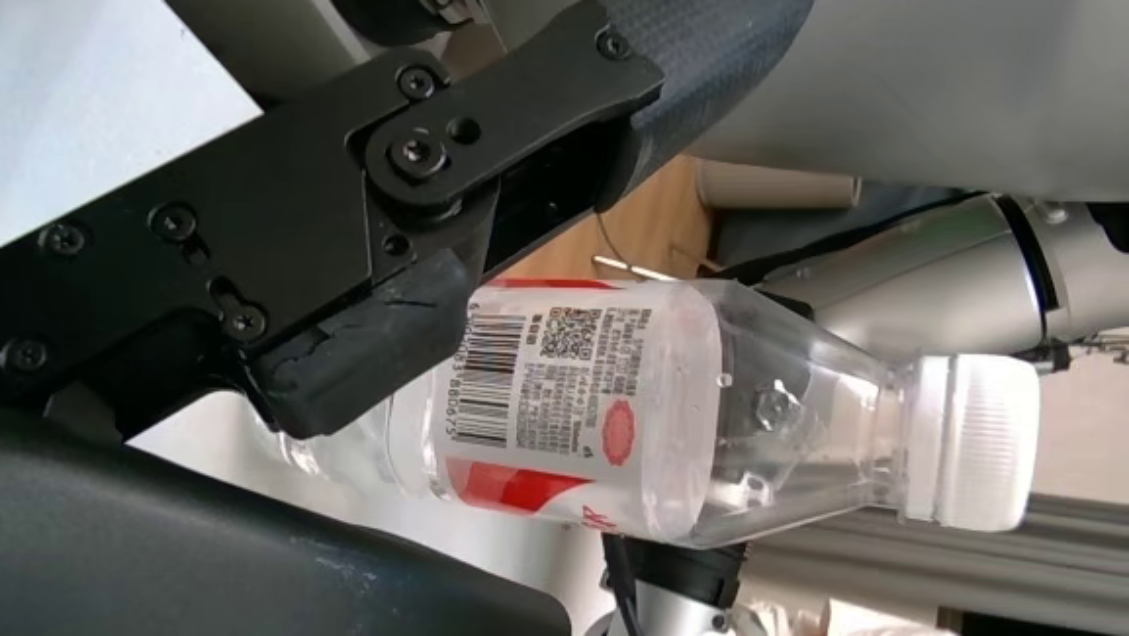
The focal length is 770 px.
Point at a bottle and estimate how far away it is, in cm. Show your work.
Location: (683, 413)
Edge pixels: (643, 536), (687, 282)
Size in pixels = sqrt((687 - 643)^2 + (536 - 282)^2) = 258 px
Real size ≈ 5.2 cm
Distance from the camera = focal length * real size / size in pixels = 770 * 5.2 / 258 = 15.5 cm
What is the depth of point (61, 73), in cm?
15.8
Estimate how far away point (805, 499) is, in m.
0.144
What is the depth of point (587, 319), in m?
0.156
